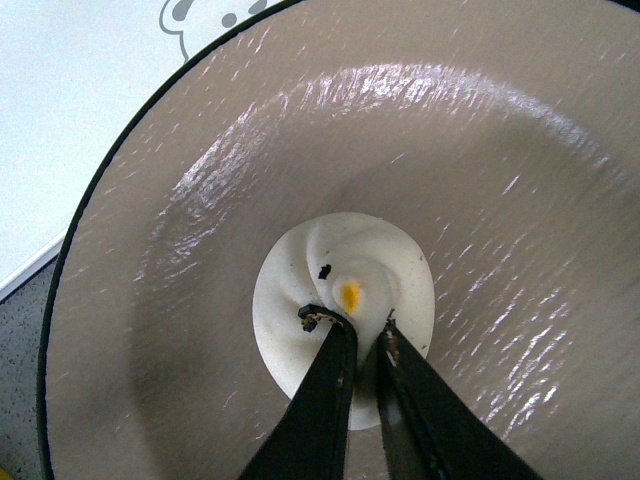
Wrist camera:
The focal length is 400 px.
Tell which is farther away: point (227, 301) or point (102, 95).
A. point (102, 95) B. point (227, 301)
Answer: A
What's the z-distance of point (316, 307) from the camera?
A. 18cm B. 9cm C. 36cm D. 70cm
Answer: B
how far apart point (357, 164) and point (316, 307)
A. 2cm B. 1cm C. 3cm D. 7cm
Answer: D
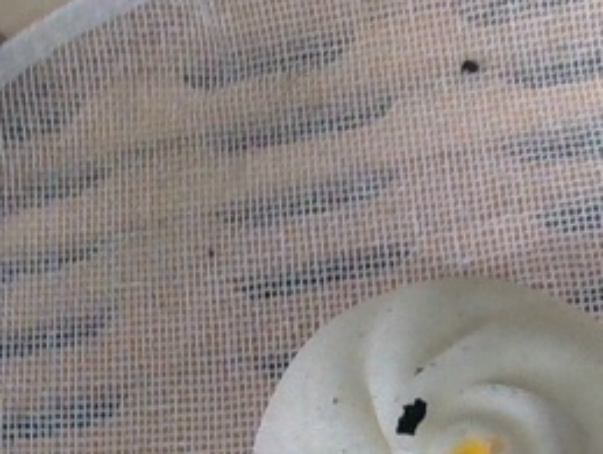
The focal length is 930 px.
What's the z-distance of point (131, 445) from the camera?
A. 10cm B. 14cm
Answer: B
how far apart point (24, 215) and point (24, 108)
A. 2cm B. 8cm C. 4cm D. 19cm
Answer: A
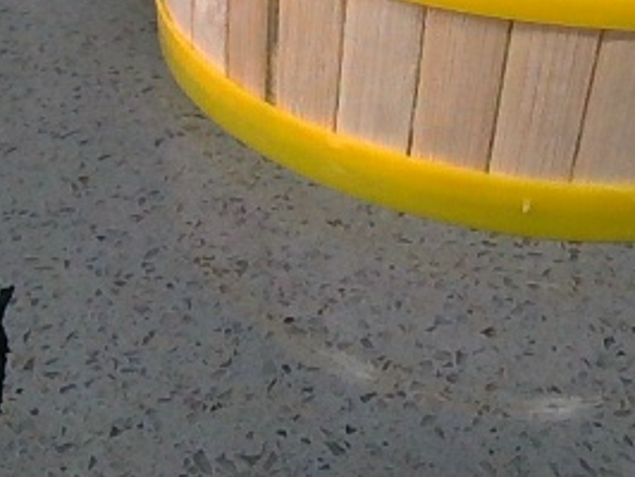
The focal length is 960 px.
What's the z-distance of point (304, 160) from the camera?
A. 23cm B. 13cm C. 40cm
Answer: A
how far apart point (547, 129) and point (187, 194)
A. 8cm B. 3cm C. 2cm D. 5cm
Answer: A
